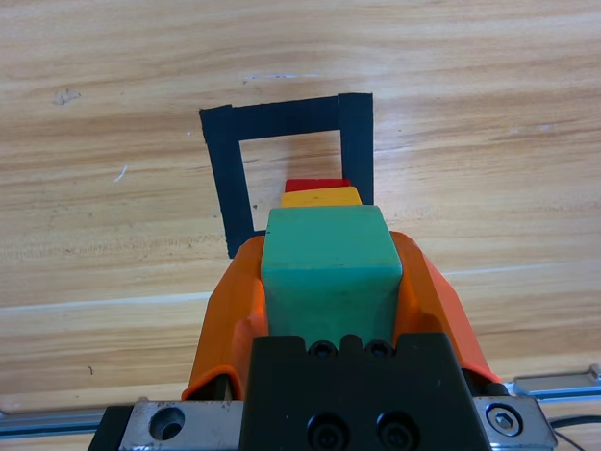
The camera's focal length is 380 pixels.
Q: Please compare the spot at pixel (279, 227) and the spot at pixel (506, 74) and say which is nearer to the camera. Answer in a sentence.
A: The spot at pixel (279, 227) is closest.
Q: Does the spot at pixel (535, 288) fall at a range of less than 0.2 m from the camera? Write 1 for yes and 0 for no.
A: 0
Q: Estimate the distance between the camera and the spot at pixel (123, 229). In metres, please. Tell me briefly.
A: 0.260 m, roughly.
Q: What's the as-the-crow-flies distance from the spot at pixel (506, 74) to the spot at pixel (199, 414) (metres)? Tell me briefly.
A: ~0.235 m
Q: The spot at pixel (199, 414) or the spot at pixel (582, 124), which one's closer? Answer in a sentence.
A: It's the spot at pixel (199, 414).
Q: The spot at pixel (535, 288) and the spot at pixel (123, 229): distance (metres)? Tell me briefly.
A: About 0.304 m.
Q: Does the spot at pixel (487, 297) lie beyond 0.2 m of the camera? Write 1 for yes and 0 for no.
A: 1
